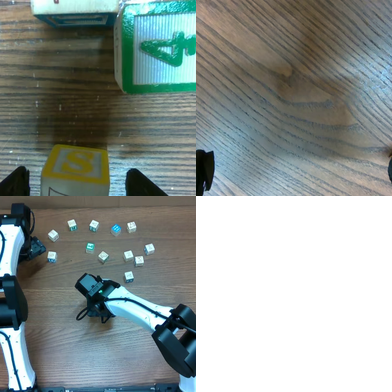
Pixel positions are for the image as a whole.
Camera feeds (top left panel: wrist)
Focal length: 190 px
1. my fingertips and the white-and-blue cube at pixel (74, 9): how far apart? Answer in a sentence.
That's about 2.9 inches.
